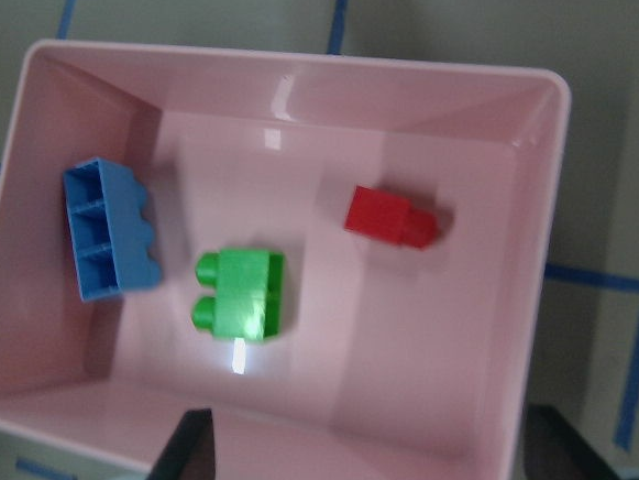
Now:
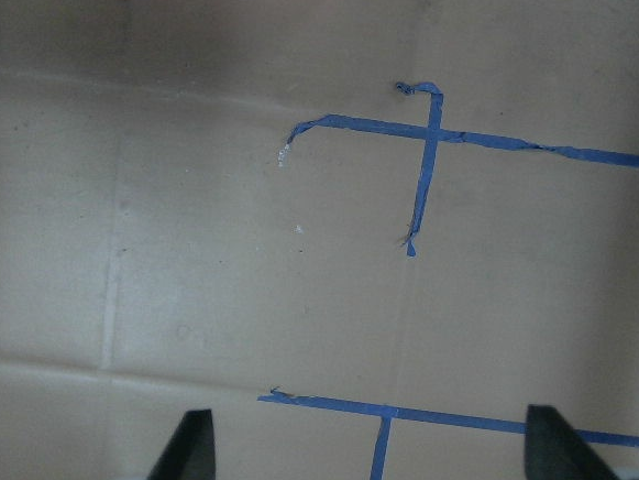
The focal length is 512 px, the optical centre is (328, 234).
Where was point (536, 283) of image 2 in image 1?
out of view
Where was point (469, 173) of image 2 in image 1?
out of view
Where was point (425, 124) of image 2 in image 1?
out of view
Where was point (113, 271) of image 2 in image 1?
out of view
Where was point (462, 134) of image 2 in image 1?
out of view
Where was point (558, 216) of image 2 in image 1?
out of view
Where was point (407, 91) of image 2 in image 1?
out of view
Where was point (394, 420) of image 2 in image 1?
out of view
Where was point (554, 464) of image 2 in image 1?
on the gripper
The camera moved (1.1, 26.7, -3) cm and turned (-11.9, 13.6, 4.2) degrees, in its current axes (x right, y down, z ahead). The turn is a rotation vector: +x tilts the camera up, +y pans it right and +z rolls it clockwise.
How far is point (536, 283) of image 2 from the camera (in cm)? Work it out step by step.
Same point in image 1: out of view, so can't triangulate
Estimated depth ≈ 43.4 cm
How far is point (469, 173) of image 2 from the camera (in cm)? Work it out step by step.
Same point in image 1: out of view, so can't triangulate
Estimated depth ≈ 42.2 cm
